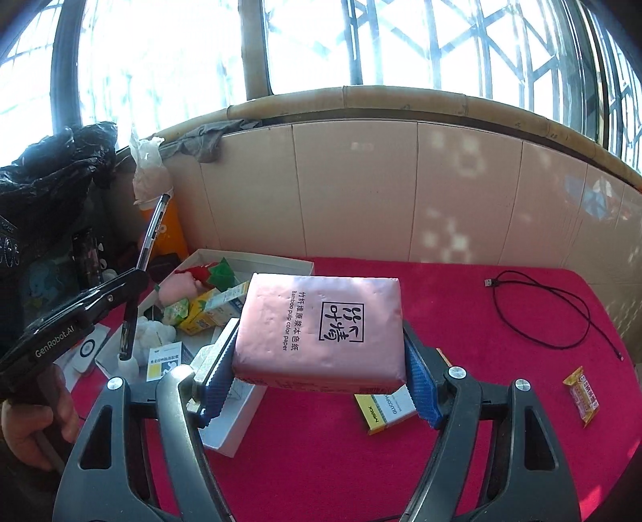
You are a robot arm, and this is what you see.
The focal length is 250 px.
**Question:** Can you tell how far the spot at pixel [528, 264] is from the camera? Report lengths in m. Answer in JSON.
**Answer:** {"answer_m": 0.381}

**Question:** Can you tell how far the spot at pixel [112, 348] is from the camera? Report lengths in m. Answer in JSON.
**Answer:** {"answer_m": 0.266}

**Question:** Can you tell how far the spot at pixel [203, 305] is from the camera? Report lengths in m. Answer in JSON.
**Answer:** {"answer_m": 0.304}

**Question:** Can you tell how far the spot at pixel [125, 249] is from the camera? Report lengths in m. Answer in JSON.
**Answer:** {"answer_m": 0.546}

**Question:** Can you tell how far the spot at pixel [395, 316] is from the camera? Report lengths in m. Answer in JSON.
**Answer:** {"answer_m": 0.099}

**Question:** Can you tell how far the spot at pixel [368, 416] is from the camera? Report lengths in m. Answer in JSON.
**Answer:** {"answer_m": 0.202}

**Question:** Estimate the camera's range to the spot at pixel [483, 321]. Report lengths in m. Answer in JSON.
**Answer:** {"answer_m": 0.300}

